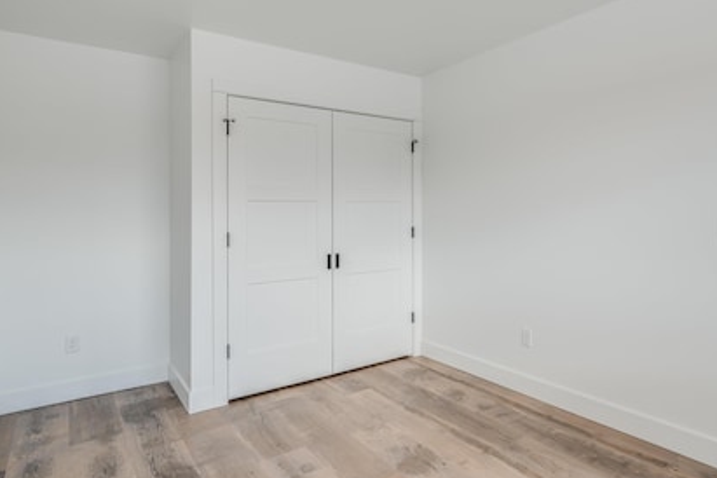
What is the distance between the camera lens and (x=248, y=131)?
3357mm

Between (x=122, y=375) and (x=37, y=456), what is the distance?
93cm

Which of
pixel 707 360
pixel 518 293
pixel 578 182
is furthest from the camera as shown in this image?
pixel 518 293

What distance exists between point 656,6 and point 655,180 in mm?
919

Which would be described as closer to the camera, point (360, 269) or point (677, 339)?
point (677, 339)

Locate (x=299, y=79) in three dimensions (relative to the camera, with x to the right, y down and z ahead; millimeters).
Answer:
(-410, -1174, 3518)

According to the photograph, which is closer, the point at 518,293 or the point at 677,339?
the point at 677,339

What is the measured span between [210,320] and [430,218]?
187cm

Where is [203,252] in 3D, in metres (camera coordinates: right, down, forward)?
(-0.97, 0.07, 3.25)

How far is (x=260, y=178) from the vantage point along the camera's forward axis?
3435mm

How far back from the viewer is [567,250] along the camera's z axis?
2.81 meters

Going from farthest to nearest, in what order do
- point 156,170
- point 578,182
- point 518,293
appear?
1. point 156,170
2. point 518,293
3. point 578,182

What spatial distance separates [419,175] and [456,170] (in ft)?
1.52

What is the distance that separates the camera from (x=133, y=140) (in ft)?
12.2

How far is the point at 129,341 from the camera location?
3787 mm

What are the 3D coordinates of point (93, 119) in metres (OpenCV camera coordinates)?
(-1.81, -0.85, 3.59)

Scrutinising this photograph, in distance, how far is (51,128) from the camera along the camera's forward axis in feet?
11.4

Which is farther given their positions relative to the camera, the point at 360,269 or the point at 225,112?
the point at 360,269

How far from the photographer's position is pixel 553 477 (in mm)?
2190

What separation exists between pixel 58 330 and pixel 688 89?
4.14 m

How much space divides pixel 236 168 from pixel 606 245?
2.41 meters

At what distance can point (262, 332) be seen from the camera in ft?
11.5

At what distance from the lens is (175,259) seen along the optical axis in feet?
12.1
